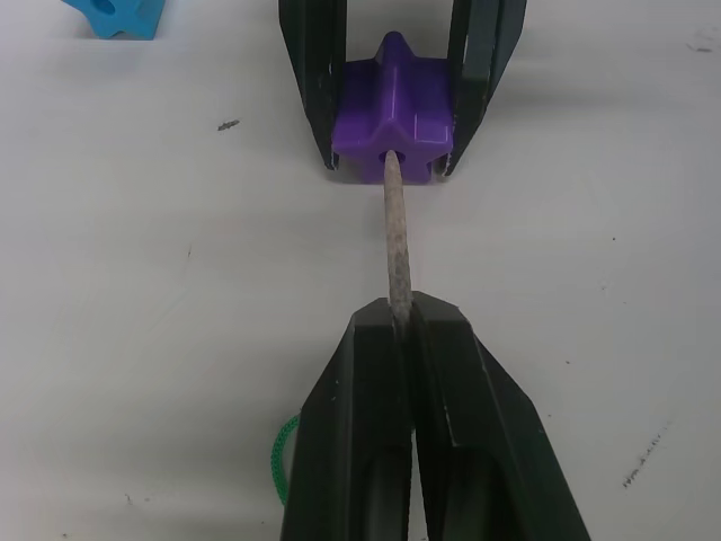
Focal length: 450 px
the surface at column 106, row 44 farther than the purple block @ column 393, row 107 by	2.3 inches
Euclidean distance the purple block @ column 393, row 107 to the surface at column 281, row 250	2.0 inches
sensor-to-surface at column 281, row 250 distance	5.1 inches
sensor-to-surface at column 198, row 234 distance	5.3 inches
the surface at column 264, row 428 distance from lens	4.4 inches
